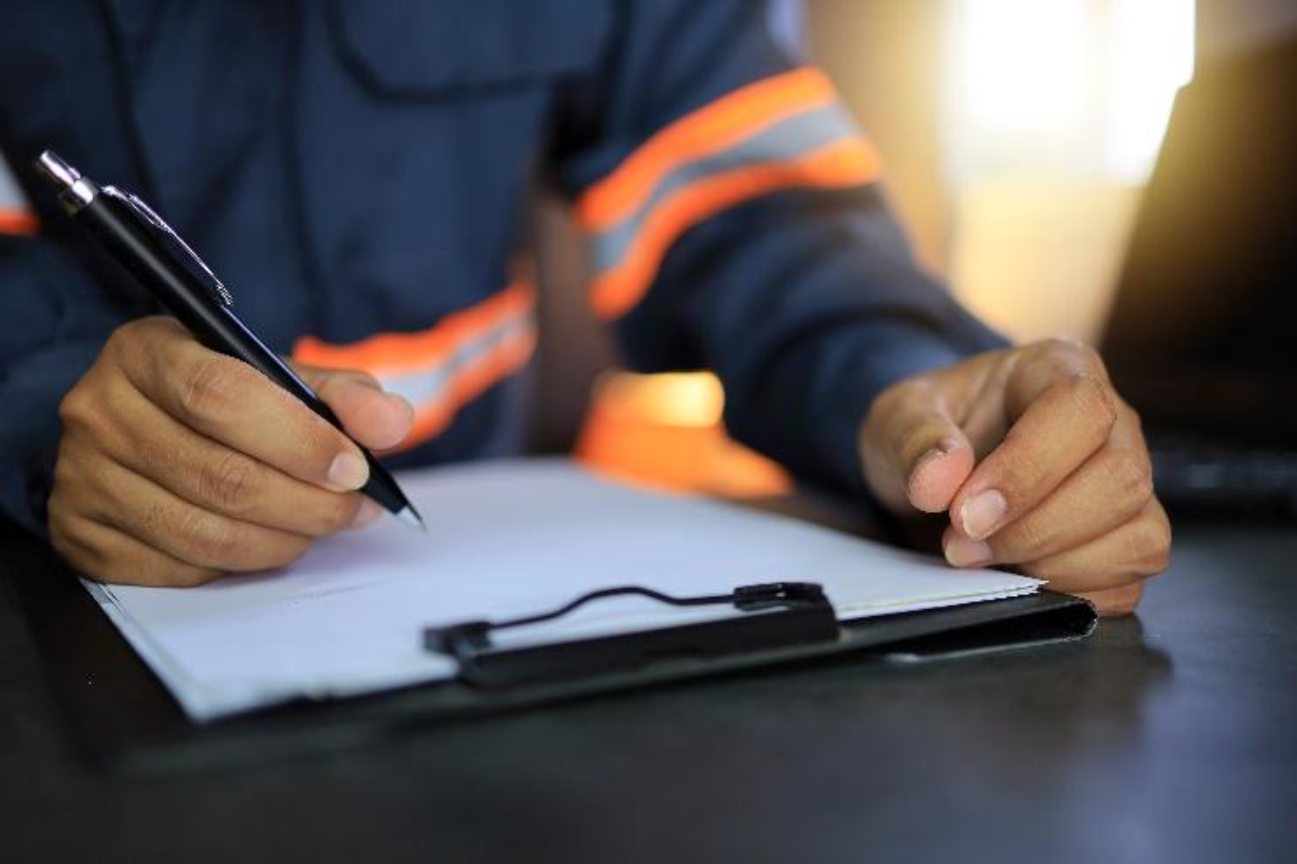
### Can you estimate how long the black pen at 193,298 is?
13 cm

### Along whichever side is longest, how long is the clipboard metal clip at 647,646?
9 cm

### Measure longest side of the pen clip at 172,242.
4 cm

